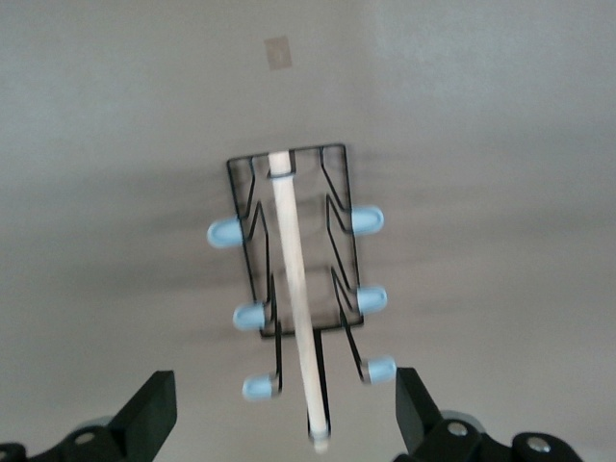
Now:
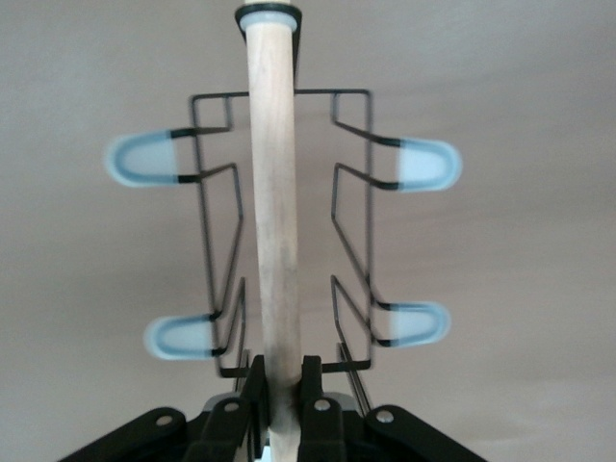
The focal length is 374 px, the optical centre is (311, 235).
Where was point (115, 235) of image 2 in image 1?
[222, 300]
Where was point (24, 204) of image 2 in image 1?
[126, 263]
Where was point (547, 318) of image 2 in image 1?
out of view
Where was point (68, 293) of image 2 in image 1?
[152, 357]
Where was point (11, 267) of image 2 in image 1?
[91, 328]
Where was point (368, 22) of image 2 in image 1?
[515, 123]
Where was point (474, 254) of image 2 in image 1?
[569, 332]
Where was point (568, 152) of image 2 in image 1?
out of view
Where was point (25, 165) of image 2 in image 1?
[139, 223]
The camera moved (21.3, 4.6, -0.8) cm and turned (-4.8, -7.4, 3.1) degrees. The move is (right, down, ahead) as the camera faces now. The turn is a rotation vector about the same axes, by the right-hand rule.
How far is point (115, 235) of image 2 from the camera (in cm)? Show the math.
Same point in image 1: (222, 300)
Lens distortion: small
With the camera's turn undone = (222, 300) rotated by (4.8, 7.4, -3.1) degrees = (275, 270)
Parallax in x = 275 - 115 = 160 px
Pixels from centre = 275 - 311 = -36 px
Depth = (focal length * move right - pixels from centre * move ahead) / parallax = (374 * 21.3 - (-36) * (-0.8)) / 160 = (7966.2 - 28.8) / 160 = 7937.4 / 160 = 49.6 cm
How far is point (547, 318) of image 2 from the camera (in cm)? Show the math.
Same point in image 1: out of view, so can't triangulate
Depth by eye ~ 49.4 cm
